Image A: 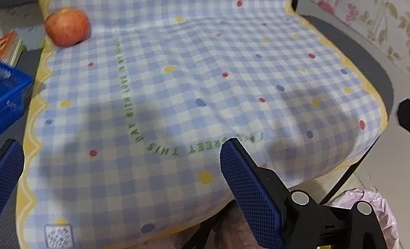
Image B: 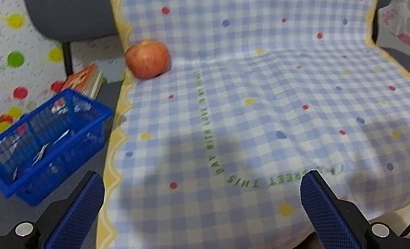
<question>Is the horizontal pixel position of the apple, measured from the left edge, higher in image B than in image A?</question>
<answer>yes</answer>
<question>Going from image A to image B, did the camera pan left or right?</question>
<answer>left</answer>
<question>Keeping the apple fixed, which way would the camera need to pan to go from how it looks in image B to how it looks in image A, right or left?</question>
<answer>right</answer>
